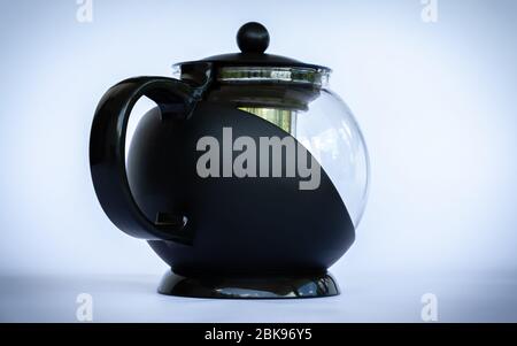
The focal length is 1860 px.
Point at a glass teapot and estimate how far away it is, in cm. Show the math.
Location: (234, 174)
Edge pixels: (97, 114), (356, 224)
Span in the image = sqrt((356 - 97)**2 + (224 - 114)**2) = 281 px
Actual span ~ 18.9 cm
Distance from the camera = focal length * actual span / span in the image = 1860 * 18.9 / 281 = 125.1 cm
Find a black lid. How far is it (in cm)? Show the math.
Location: (255, 52)
Edge pixels: (182, 63), (329, 69)
Span in the image = sqrt((329 - 182)**2 + (69 - 63)**2) = 147 px
Actual span ~ 10.2 cm
Distance from the camera = focal length * actual span / span in the image = 1860 * 10.2 / 147 = 129.1 cm
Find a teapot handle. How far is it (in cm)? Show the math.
Location: (115, 151)
Edge pixels: (124, 231), (141, 77)
Span in the image = sqrt((141 - 124)**2 + (231 - 77)**2) = 155 px
Actual span ~ 10.2 cm
Distance from the camera = focal length * actual span / span in the image = 1860 * 10.2 / 155 = 122.4 cm
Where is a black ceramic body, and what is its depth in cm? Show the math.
Location: (233, 201)
Edge pixels: (132, 146), (337, 259)
Span in the image = sqrt((337 - 132)**2 + (259 - 146)**2) = 234 px
Actual span ~ 15.6 cm
Distance from the camera = focal length * actual span / span in the image = 1860 * 15.6 / 234 = 124.0 cm
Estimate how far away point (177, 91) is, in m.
1.240
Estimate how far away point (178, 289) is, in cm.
127.6
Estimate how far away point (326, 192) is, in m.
1.247
